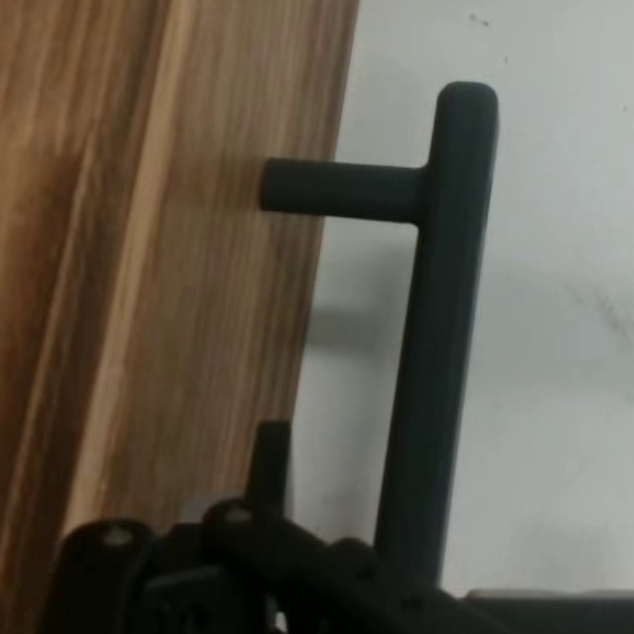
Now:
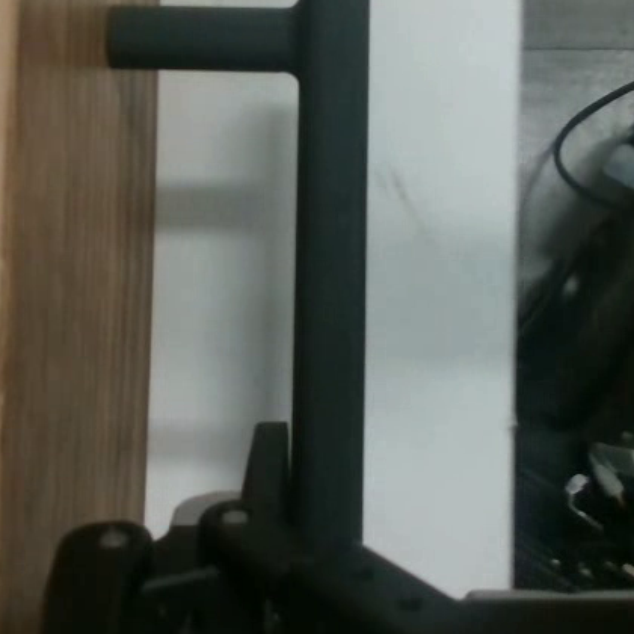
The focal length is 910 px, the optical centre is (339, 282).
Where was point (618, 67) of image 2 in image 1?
out of view
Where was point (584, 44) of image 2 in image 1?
out of view
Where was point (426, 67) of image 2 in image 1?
out of view
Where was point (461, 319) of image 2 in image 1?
out of view
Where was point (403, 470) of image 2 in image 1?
out of view
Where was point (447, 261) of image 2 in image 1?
out of view
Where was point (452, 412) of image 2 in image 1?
out of view
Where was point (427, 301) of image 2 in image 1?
out of view
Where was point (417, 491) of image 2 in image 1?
out of view
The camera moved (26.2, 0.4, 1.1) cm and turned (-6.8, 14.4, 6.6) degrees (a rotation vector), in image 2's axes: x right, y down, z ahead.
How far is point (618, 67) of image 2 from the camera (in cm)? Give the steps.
In image 1: out of view, so can't triangulate
Depth by eye ≈ 100.8 cm
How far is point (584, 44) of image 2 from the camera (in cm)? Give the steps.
In image 1: out of view, so can't triangulate
Depth by eye ≈ 101.0 cm
